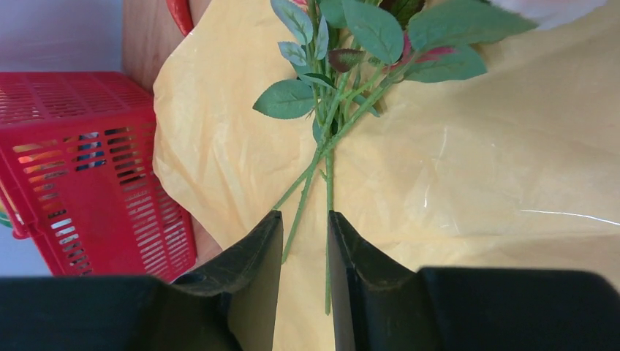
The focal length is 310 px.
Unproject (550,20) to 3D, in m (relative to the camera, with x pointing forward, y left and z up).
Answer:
(0.101, -0.079, 0.050)

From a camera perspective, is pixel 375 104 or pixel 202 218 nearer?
pixel 375 104

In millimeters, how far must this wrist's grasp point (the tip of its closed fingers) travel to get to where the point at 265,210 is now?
246

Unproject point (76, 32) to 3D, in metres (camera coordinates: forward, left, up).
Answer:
(0.570, 0.424, 0.260)

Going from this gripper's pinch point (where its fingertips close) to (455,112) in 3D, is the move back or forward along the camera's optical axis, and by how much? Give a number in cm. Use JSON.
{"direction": "forward", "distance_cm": 3.1}

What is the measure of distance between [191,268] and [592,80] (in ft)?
2.375

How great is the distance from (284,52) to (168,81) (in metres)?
0.230

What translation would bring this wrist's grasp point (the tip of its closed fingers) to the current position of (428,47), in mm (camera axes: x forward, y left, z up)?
(-3, -63, 77)

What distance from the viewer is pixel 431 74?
166 millimetres

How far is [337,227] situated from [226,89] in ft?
0.956

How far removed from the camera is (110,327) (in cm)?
3.1

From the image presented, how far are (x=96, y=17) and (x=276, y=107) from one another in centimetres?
51.2

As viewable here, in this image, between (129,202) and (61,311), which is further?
(129,202)

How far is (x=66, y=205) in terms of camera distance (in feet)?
1.462

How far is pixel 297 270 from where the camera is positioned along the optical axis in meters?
0.380

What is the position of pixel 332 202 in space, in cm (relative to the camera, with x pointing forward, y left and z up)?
(28.6, -2.3, -2.6)

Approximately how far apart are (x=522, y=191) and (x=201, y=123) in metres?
0.355

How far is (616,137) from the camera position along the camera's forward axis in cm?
13.3

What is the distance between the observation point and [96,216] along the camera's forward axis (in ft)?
1.592

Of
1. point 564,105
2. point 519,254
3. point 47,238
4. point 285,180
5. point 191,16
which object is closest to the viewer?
point 564,105

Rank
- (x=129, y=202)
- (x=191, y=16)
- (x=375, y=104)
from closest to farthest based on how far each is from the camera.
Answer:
(x=375, y=104) < (x=191, y=16) < (x=129, y=202)

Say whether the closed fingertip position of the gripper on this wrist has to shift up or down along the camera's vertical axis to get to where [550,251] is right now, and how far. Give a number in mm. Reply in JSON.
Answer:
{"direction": "down", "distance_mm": 23}

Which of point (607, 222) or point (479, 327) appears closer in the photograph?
point (479, 327)

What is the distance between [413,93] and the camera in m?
0.195

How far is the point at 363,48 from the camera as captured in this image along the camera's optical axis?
181 mm

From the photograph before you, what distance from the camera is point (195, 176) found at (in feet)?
1.505
